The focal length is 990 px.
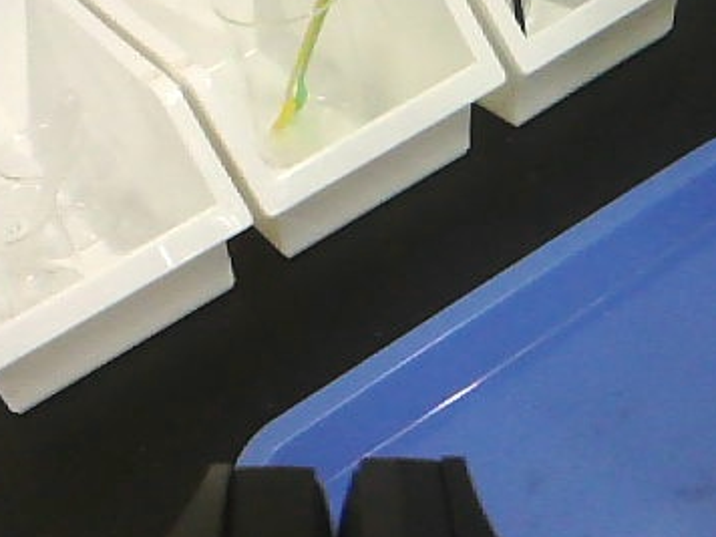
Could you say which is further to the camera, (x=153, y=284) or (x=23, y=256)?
(x=23, y=256)

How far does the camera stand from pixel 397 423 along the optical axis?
43.5 centimetres

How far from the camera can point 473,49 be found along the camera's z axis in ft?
1.70

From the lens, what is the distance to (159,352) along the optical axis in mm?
501

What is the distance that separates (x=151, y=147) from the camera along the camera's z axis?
0.50 m

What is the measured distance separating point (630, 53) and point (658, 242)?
0.18m

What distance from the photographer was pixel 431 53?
0.54 metres

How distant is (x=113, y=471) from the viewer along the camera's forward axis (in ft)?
1.49

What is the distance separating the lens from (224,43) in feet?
2.16

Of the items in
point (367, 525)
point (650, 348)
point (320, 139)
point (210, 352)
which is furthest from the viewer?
point (320, 139)

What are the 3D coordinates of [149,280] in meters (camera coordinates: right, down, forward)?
(-0.097, 0.006, 0.458)

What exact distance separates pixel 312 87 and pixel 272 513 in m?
0.53

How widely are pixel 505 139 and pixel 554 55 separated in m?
0.06

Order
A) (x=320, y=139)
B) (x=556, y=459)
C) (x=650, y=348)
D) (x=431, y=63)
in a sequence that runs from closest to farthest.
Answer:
(x=556, y=459), (x=650, y=348), (x=431, y=63), (x=320, y=139)

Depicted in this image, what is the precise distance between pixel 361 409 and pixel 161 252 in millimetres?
121

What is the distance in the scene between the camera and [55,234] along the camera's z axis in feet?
1.79

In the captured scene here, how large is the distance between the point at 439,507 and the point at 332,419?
0.31m

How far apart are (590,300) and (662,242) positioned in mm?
48

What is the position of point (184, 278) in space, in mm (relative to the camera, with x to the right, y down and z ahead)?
(-87, 5, 494)

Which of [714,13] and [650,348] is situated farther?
[714,13]

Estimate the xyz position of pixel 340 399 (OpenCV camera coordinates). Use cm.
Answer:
(-0.7, 5.6, 41.8)

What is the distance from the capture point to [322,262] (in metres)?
0.53

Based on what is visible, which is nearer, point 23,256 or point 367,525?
point 367,525
